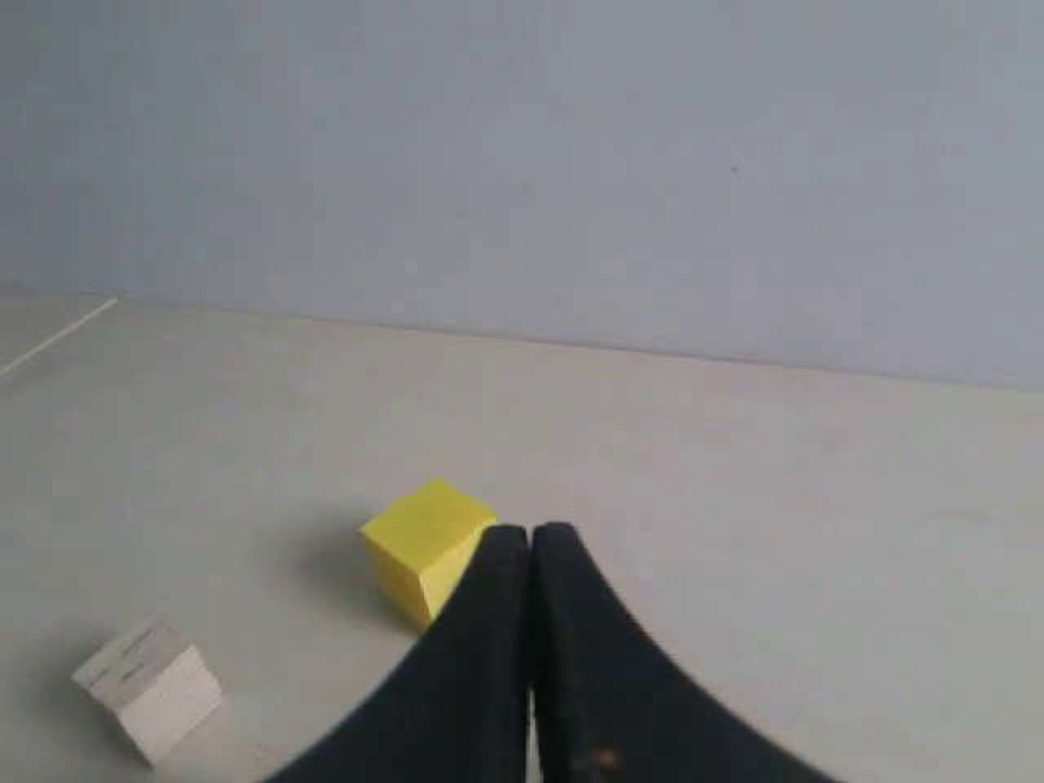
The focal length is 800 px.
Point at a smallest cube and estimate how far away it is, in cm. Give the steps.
Pixel: (150, 677)
Edges: (113, 639), (192, 728)
Span in pixels = √((192 − 113)² + (728 − 639)²) = 119 px
True span ≈ 6.7 cm
Distance = focal length × true span / span in pixels = 800 × 6.7 / 119 = 45.0 cm
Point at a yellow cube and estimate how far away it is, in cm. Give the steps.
Pixel: (421, 539)
Edges: (385, 593), (453, 488)
Span in pixels = √((453 − 385)² + (593 − 488)²) = 125 px
True span ≈ 7.9 cm
Distance = focal length × true span / span in pixels = 800 × 7.9 / 125 = 50.6 cm
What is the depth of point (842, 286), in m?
0.58
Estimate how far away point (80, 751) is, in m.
0.46
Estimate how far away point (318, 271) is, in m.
0.81
